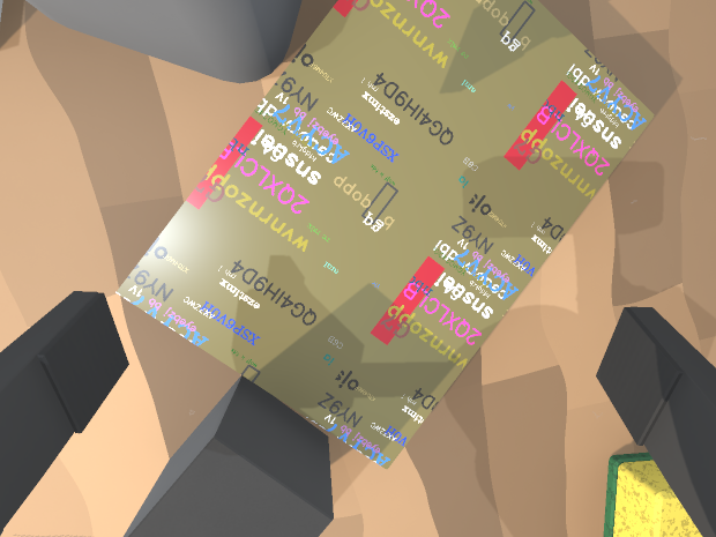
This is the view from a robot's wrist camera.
What distance separates the spot at column 319, row 445 from the camera (cm)?
approximately 18.2 centimetres
What distance separates the block located at column 236, row 494 from the camera (cm)?
approximately 13.8 centimetres
What distance separates the sponge located at column 648, row 524 from the camera (cm)?
approximately 18.7 centimetres
What distance separates the book located at column 392, row 195 from the camera (cm)?
approximately 16.9 centimetres
What distance separates the spot at column 631, row 117 from the camera (cm)?
approximately 17.6 centimetres
What distance separates the spot at column 465, row 534 from the camera (cm)?
approximately 21.0 centimetres
